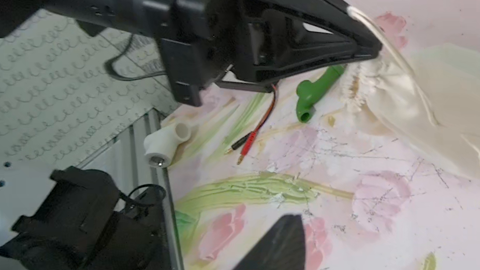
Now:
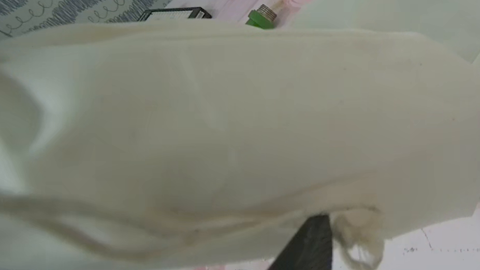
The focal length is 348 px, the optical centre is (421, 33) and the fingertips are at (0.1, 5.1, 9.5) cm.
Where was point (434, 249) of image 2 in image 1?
[463, 208]
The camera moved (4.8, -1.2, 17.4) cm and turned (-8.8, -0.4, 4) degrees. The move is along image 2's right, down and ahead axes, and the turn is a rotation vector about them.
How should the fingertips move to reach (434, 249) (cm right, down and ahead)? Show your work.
Match in image 1: (463, 208)
Lens distortion: small
Corrected for the turn = (463, 208) rotated by (8.8, 0.4, -4) degrees = (472, 142)
Parallax in y = 142 − 249 = -107 px
Pixels from centre = 142 − 33 = 109 px
Depth = (focal length × move down − pixels from centre × move ahead) / parallax = (348 × (-1.2) − 109 × 17.4) / (-107) = (-417.6 − 1896.6) / (-107) = -2314.2 / (-107) = 21.6 cm
Right of the camera ≈ 0.8 cm
Down from the camera ≈ 12.4 cm
Offset = (right, down, depth) − fingertips = (0.8, 12.4, 21.6) − (0.1, 5.1, 9.5) = (0.7, 7.3, 12.1) cm
Is that point where the fingertips would close? no
